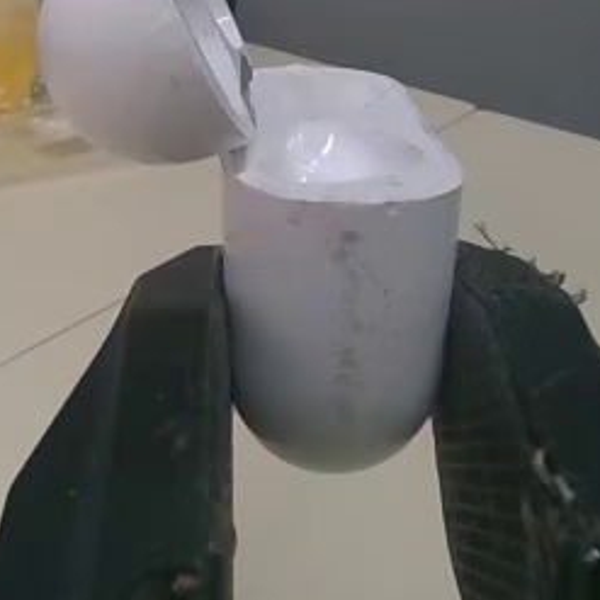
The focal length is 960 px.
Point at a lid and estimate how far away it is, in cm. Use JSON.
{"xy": [146, 71], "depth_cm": 7.4}
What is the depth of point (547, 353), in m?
0.072
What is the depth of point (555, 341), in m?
0.074
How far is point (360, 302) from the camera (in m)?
0.076
